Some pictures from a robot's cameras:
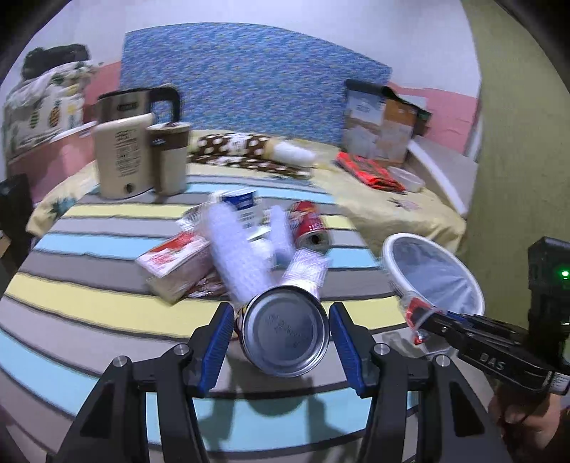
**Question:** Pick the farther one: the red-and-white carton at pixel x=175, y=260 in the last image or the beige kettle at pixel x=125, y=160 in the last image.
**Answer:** the beige kettle

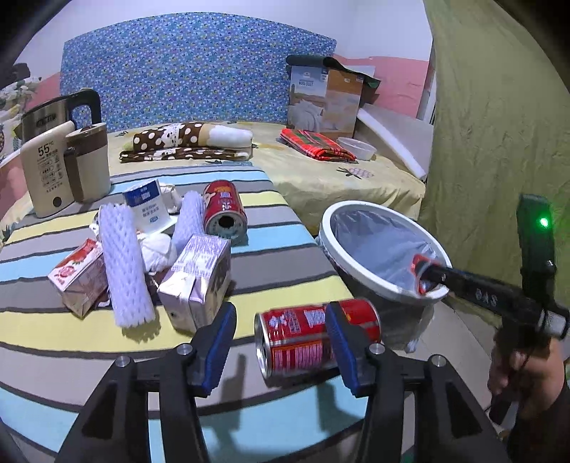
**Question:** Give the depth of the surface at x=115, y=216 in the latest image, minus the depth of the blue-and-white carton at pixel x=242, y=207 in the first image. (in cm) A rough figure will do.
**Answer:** -12 cm

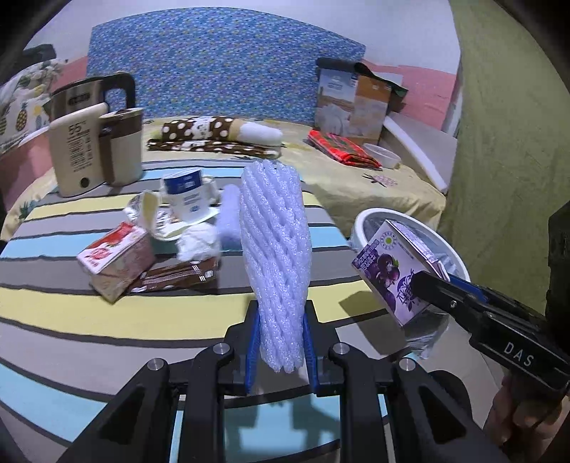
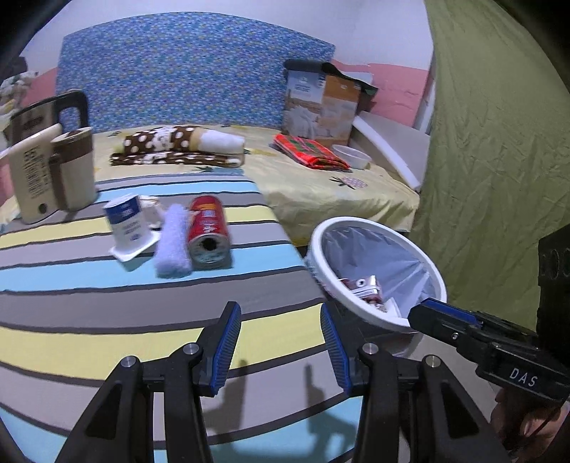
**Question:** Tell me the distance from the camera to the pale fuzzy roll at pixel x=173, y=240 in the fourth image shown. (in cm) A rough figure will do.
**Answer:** 22 cm

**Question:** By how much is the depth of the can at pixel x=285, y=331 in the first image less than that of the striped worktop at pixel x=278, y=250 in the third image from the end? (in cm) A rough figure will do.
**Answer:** 14 cm

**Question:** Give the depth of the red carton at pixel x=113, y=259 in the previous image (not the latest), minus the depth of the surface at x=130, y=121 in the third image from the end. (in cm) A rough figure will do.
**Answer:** -80 cm

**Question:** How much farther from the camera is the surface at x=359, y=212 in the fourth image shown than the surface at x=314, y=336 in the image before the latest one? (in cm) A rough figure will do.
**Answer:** 68 cm

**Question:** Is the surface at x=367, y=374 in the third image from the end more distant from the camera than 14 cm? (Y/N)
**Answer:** N

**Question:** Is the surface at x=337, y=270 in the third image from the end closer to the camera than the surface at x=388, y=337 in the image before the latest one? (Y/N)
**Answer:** N

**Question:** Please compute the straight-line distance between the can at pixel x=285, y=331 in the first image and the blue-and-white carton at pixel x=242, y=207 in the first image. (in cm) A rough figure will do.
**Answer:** 19 cm

